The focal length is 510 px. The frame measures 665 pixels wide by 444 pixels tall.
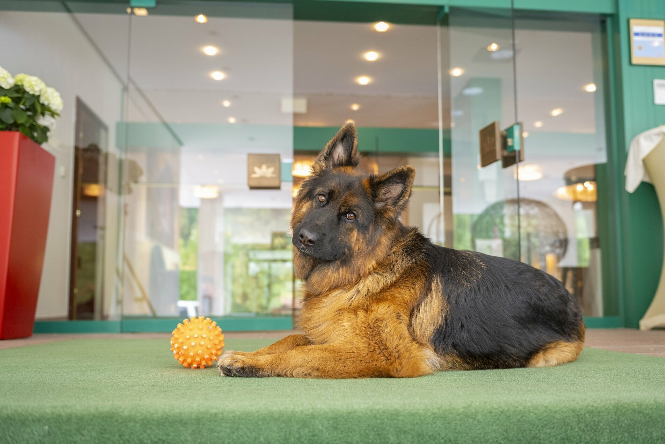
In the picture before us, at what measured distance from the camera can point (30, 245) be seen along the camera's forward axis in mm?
4275

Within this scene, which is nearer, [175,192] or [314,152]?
[175,192]

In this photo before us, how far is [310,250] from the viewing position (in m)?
2.24

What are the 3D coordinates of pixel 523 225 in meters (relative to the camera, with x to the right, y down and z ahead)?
(2.68, 0.04, 7.12)

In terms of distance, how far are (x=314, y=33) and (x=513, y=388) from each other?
6205mm

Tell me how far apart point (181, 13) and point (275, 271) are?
339 centimetres

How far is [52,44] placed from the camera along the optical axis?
21.2 ft

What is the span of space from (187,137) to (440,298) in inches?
201

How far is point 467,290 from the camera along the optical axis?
90.4 inches

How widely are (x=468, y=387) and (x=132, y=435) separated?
3.58 ft

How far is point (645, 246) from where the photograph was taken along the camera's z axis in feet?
18.7

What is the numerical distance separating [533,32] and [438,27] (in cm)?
122

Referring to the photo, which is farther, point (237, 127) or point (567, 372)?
point (237, 127)

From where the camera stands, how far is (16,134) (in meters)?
4.07

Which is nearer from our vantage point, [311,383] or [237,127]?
[311,383]

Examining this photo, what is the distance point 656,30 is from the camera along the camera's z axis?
5925mm

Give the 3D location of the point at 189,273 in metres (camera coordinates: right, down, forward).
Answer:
(-1.83, 0.66, 6.51)

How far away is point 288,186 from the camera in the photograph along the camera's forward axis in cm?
618

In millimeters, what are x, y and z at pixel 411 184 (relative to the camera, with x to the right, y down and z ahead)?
(354, -168, 2285)

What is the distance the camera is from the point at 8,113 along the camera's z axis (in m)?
4.16

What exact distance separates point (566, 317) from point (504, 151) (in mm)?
3008

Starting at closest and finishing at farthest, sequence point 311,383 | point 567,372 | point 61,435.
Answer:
point 61,435, point 311,383, point 567,372

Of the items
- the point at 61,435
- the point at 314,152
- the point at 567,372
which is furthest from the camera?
the point at 314,152
